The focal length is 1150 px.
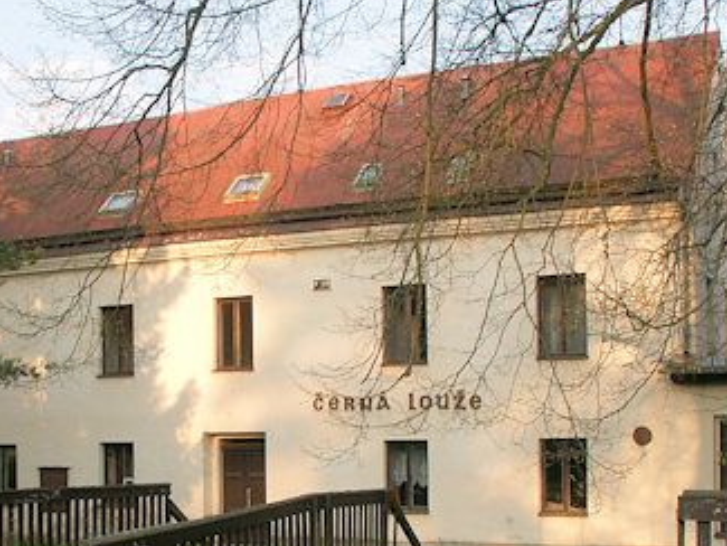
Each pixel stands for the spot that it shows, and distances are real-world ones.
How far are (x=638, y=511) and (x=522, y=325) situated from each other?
3727mm

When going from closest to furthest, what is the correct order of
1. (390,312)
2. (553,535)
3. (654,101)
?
(390,312)
(654,101)
(553,535)

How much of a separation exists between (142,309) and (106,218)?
2.12 metres

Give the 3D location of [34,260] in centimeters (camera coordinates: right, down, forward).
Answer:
(-640, -25, 2213)

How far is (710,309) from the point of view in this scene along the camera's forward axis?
10.6 m

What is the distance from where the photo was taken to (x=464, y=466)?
69.1 ft

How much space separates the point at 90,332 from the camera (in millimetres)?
22909

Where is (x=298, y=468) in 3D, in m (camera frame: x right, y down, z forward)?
(-1.27, 3.85, 22.41)

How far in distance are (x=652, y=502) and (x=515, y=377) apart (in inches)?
122

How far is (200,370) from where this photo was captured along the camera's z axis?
23.6 m

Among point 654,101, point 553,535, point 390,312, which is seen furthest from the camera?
point 553,535

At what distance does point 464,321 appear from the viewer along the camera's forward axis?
21.5 meters

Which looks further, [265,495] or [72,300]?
[265,495]

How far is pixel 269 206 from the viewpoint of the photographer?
37.0ft

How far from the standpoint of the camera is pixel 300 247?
22648 mm

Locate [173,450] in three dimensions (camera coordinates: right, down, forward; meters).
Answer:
(-3.94, 3.68, 23.49)

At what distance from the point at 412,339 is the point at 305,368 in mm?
13095

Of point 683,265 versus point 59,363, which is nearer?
point 683,265

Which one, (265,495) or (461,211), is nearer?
(461,211)

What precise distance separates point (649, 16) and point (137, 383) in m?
17.8

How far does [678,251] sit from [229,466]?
53.4 ft

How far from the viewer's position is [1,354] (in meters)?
25.0

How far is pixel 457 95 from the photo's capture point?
888 cm
